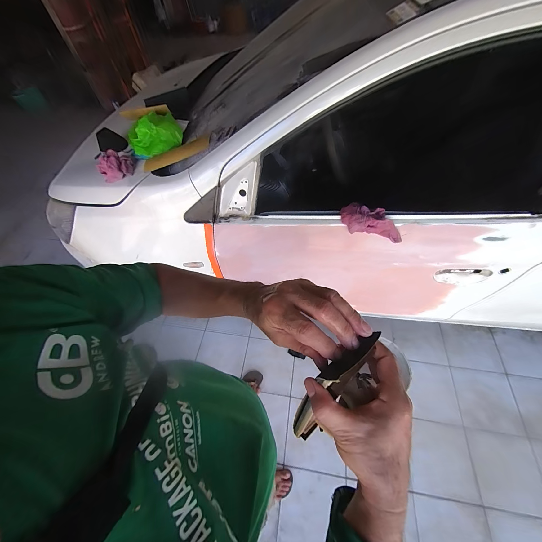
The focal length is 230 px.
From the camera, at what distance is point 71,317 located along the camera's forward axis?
22.7cm

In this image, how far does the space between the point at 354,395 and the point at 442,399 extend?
1.502 meters

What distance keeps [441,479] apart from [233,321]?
131.8 cm

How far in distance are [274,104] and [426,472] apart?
1.635 m

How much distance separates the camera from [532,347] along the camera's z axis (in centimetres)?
143.0

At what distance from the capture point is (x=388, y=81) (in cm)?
52.6

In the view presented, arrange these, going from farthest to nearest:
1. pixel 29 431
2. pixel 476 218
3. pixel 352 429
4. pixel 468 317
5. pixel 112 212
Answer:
1. pixel 468 317
2. pixel 112 212
3. pixel 476 218
4. pixel 352 429
5. pixel 29 431

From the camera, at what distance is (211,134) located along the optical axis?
787mm

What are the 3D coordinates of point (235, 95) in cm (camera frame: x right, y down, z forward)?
(-12.2, -59.5, 79.9)

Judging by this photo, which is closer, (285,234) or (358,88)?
(358,88)

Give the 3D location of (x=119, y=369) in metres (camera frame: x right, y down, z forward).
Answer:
(-0.148, 0.096, 0.229)

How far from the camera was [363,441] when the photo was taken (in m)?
0.221

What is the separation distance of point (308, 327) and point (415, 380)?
158.4 cm

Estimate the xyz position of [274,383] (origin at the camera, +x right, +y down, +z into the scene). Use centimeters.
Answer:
(2.2, 65.3, 136.0)

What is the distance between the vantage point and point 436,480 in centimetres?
108.3

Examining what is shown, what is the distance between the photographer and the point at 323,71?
1.812 ft

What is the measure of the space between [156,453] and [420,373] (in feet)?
5.459

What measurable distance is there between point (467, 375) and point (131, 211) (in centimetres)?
190.7

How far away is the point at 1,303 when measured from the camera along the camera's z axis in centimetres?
19.0

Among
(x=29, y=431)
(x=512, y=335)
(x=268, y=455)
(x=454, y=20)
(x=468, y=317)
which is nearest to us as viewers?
(x=29, y=431)

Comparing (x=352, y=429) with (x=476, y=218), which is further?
(x=476, y=218)

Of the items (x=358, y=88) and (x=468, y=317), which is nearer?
(x=358, y=88)

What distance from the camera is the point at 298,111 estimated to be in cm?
59.0
